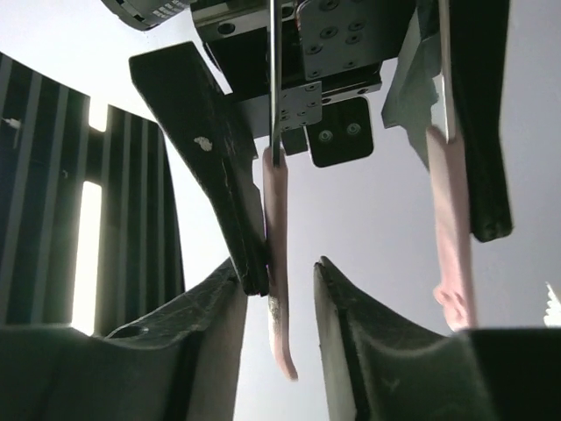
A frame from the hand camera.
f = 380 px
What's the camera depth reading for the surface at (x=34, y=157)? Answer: 262.8 cm, roughly.
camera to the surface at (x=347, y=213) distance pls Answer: 76.9 cm from the camera.
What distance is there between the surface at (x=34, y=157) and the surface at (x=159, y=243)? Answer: That's roughly 114.9 cm.
